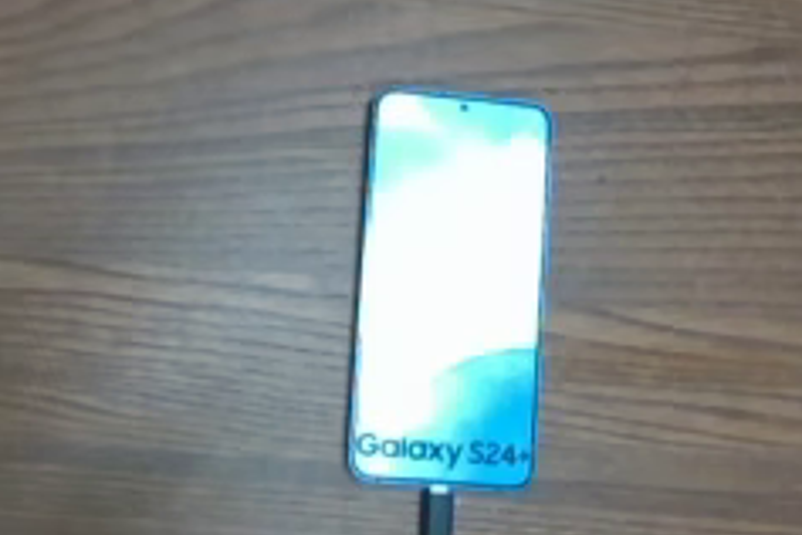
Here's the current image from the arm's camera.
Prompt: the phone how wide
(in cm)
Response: ~7.5 cm

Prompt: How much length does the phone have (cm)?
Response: ~15.6 cm

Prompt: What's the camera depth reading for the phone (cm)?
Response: ~44.8 cm

